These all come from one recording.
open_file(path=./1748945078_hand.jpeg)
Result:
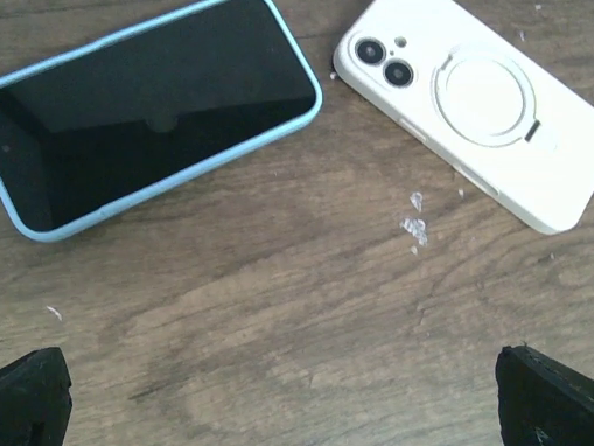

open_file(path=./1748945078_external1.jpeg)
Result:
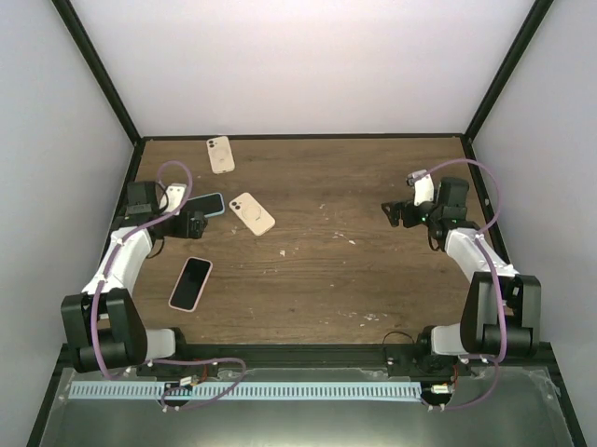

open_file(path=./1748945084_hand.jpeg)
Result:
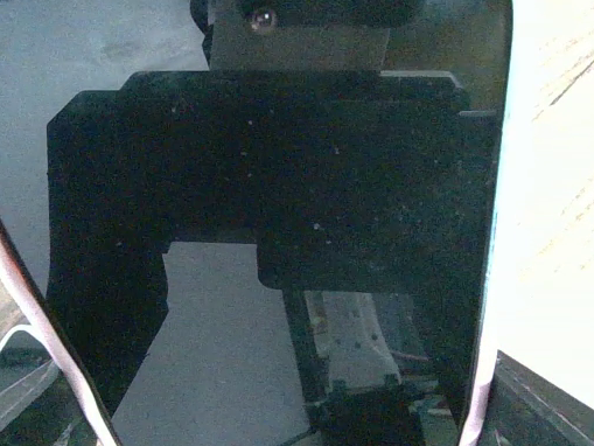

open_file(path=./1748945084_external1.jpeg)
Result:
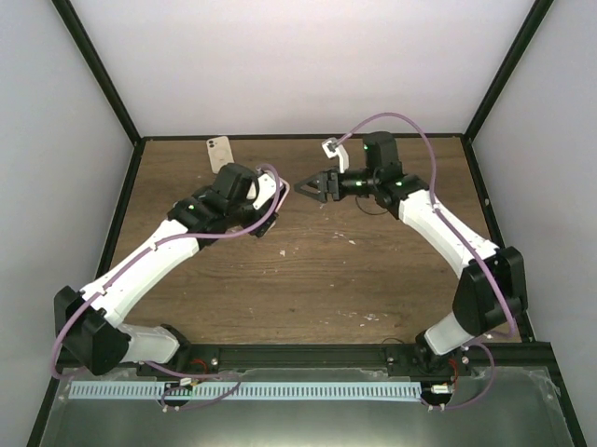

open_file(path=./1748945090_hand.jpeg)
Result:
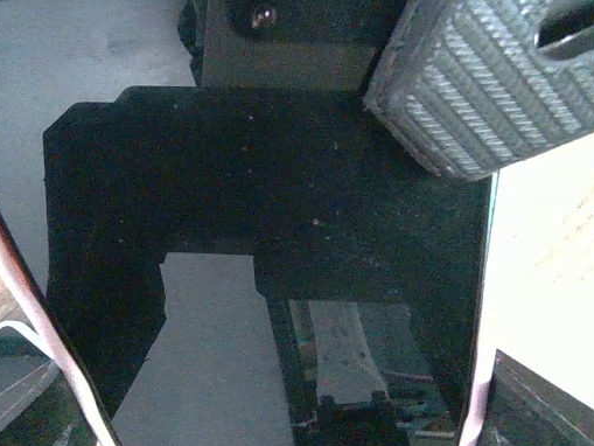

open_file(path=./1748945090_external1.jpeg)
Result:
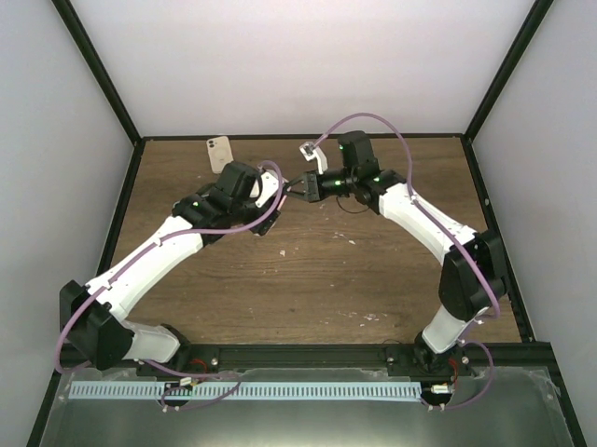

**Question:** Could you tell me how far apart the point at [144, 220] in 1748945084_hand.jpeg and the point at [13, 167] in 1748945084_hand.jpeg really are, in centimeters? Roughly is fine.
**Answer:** Approx. 2 centimeters

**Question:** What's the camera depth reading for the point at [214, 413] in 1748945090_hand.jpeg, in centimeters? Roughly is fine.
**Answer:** Approx. 8 centimeters

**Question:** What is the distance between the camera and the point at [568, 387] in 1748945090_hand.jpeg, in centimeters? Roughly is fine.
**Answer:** Approx. 28 centimeters

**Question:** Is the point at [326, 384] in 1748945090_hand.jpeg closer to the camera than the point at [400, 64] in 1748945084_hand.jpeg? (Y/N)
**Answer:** N

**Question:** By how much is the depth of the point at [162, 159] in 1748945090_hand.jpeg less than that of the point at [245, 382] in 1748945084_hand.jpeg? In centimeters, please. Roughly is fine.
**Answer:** 3 centimeters

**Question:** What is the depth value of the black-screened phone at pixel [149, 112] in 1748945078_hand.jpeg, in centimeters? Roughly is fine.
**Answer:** Approx. 20 centimeters

